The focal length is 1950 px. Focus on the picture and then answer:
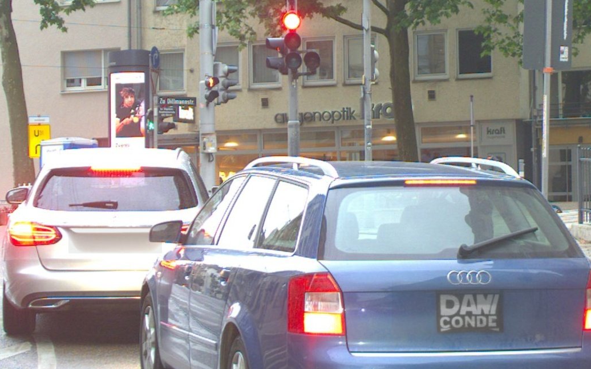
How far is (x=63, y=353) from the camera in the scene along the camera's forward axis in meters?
14.4

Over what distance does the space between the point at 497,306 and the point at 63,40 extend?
60381 mm

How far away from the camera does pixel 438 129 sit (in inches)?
2429

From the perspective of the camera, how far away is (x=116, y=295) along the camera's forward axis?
14.5m

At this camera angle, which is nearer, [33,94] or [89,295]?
[89,295]

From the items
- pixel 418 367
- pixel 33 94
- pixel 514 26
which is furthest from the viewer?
pixel 514 26

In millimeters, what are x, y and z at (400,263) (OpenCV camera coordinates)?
(463, 348, 8640)

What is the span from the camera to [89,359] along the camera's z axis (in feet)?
46.5

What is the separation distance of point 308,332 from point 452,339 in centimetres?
63

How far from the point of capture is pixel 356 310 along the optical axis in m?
8.49

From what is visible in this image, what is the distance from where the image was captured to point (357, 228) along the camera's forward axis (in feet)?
28.1

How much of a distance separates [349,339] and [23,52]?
6124 cm

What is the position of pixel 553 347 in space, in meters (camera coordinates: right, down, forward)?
(1.14, 0.72, 8.62)

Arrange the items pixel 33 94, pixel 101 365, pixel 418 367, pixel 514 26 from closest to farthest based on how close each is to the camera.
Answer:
pixel 418 367, pixel 101 365, pixel 33 94, pixel 514 26

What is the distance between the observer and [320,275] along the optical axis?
8635 millimetres

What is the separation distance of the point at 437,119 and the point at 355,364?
5280cm

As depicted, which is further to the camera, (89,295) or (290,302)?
(89,295)

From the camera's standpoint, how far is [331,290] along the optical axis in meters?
8.64

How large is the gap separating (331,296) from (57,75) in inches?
2373

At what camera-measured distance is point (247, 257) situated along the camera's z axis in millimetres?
9608

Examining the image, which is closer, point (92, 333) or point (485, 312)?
point (485, 312)

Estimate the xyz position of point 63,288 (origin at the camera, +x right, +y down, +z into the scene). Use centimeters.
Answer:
(-172, 76, 1451)

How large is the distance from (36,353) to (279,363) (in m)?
5.66
